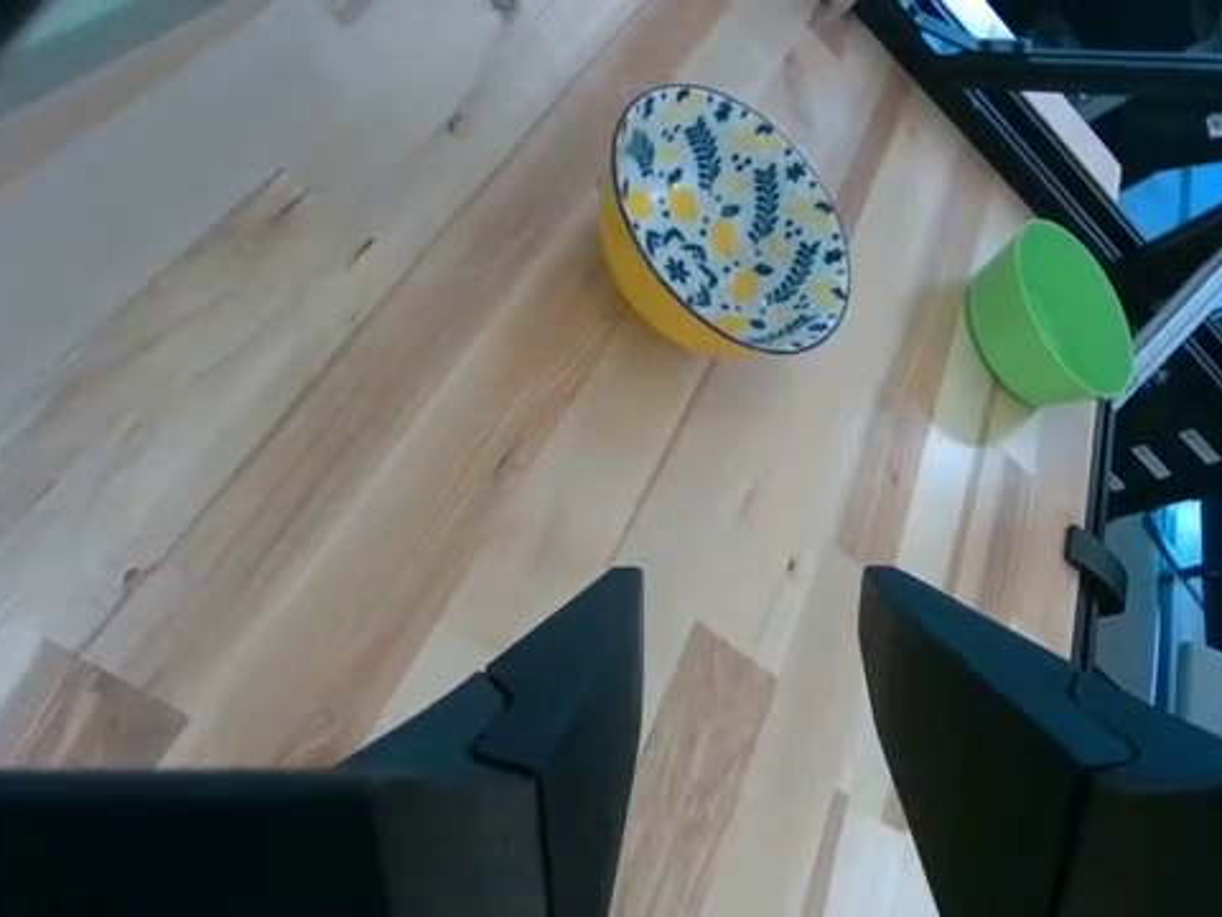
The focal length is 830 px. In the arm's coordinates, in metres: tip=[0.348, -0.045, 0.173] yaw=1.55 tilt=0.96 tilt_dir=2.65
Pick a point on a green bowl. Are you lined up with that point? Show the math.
Green bowl: at (1047, 370)
Where the gripper would land if it went straight down: (388, 762)
Gap right in the image ~ 0.333 m
Gap up in the image ~ 0.237 m
Image right, in the arm's axes = (cos(yaw), sin(yaw)) = (cos(1.55), sin(1.55)) = (0.021, 1.000)
Image up, in the arm's axes = (-sin(yaw), cos(yaw)) = (-1.000, 0.021)
Move = gap right * image right + gap up * image up = 0.333 * (0.021, 1.000) + 0.237 * (-1.000, 0.021) = (-0.230, 0.338) m
Goal = tip + move = (0.348, -0.045) + (-0.230, 0.338) = (0.118, 0.293) m
Distance to move = sqrt((-0.230)**2 + 0.338**2) = 0.409 m
Lined up (within 0.02 m)? 0.409 >= 0.02, so no
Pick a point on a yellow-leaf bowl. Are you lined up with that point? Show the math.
Yellow-leaf bowl: at (719, 225)
Where the gripper would land if it went straight down: (388, 762)
Gap right in the image ~ 0.106 m
Gap up in the image ~ 0.241 m
Image right, in the arm's axes = (cos(yaw), sin(yaw)) = (cos(1.55), sin(1.55)) = (0.021, 1.000)
Image up, in the arm's axes = (-sin(yaw), cos(yaw)) = (-1.000, 0.021)
Move = gap right * image right + gap up * image up = 0.106 * (0.021, 1.000) + 0.241 * (-1.000, 0.021) = (-0.239, 0.111) m
Goal = tip + move = (0.348, -0.045) + (-0.239, 0.111) = (0.109, 0.066) m
Distance to move = sqrt((-0.239)**2 + 0.111**2) = 0.264 m
Lined up (within 0.02 m)? 0.264 >= 0.02, so no
